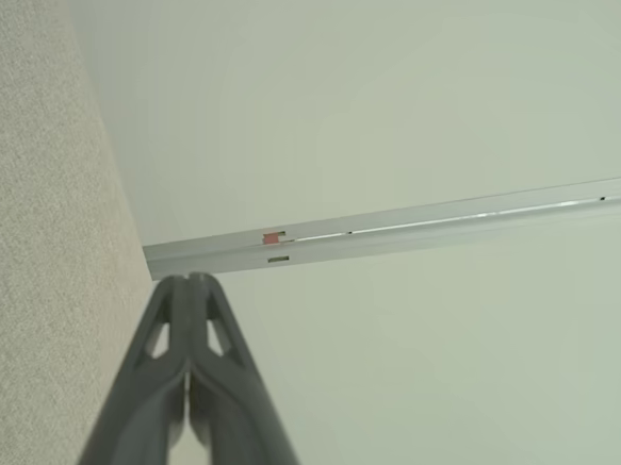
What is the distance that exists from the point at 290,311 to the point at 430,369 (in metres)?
0.271

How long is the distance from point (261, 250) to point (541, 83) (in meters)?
0.435

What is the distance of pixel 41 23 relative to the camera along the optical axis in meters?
0.313

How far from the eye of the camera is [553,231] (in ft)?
2.869

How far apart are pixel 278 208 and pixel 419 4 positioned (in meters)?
0.322

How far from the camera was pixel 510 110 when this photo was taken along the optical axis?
2.570 feet

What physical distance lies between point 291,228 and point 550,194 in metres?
0.363

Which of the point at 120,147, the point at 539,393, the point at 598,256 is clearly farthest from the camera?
the point at 539,393

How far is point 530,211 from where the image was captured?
0.855 metres

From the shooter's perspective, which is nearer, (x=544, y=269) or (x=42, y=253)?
(x=42, y=253)

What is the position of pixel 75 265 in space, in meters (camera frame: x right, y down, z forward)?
(-0.148, 0.020, 0.308)

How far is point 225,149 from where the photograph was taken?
0.769m

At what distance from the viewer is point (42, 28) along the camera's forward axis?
315 mm

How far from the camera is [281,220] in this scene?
32.71 inches

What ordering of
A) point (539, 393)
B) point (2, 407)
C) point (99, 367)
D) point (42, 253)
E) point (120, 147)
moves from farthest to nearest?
point (539, 393) > point (120, 147) > point (99, 367) > point (42, 253) > point (2, 407)

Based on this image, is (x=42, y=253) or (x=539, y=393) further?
(x=539, y=393)

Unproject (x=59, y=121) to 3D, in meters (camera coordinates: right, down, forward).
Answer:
(-0.163, -0.075, 0.318)

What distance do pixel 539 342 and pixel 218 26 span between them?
2.369 ft

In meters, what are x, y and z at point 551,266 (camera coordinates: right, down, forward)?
(0.356, 0.054, 0.902)

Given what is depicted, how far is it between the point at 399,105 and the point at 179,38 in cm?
31.2

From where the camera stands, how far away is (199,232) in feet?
2.719

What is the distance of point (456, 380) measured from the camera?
995 mm

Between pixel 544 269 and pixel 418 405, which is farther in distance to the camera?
pixel 418 405
